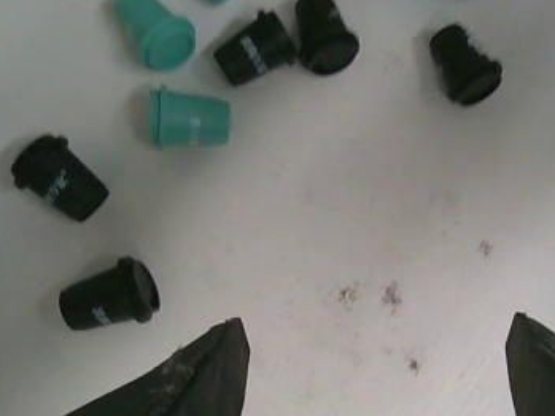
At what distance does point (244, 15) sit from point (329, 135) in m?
0.09

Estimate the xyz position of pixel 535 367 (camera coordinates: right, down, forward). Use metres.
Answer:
(0.050, 0.031, 0.115)

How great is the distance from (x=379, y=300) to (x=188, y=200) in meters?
0.12

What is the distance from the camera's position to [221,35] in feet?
1.28

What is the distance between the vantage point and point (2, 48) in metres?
0.38

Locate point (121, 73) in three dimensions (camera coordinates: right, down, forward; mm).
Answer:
(-91, -79, 382)

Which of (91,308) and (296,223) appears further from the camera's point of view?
(296,223)

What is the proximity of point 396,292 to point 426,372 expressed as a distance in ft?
0.16

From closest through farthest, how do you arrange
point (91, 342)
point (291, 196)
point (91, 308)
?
point (91, 308) → point (91, 342) → point (291, 196)

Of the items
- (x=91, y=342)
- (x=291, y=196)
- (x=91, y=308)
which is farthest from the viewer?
(x=291, y=196)

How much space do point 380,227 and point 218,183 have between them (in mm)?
99

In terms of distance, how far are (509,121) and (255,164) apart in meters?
0.17

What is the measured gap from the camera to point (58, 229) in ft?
1.18

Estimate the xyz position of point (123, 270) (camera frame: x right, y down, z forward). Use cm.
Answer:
(-7.8, 3.2, 32.6)

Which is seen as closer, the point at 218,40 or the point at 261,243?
the point at 261,243

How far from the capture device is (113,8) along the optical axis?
1.283 feet

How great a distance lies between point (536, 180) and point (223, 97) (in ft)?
0.66

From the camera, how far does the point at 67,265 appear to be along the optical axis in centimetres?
35.6

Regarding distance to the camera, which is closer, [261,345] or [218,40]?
[261,345]

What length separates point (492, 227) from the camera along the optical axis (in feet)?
1.23

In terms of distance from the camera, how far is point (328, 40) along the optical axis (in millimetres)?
359

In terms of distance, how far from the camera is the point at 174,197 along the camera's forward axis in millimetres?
367

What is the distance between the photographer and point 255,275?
0.36 m
